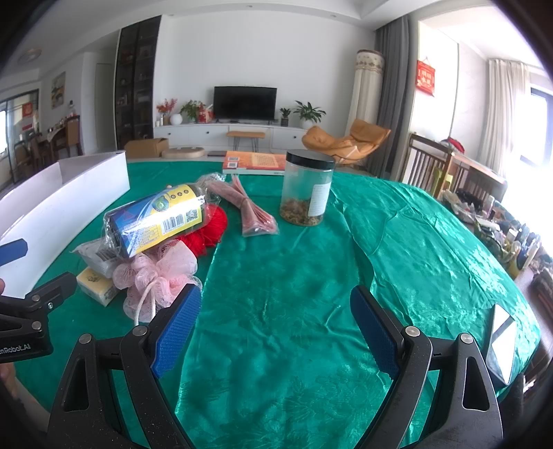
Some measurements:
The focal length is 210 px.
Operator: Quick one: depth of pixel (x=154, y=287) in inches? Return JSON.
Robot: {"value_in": 7}
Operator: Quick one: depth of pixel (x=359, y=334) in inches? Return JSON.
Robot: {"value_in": 8}
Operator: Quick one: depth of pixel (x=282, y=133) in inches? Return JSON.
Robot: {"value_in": 105}
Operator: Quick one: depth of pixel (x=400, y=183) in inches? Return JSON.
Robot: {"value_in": 27}
